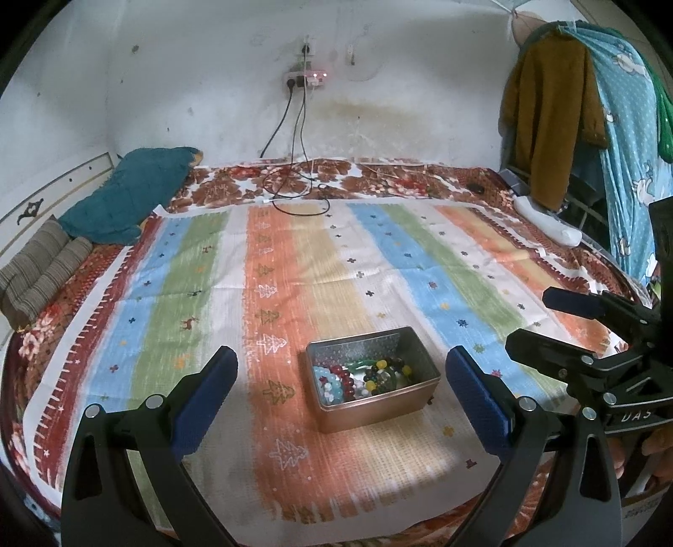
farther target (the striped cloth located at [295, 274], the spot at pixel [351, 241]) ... the spot at pixel [351, 241]
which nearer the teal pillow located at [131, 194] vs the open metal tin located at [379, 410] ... the open metal tin
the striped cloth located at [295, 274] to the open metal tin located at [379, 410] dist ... 326 millimeters
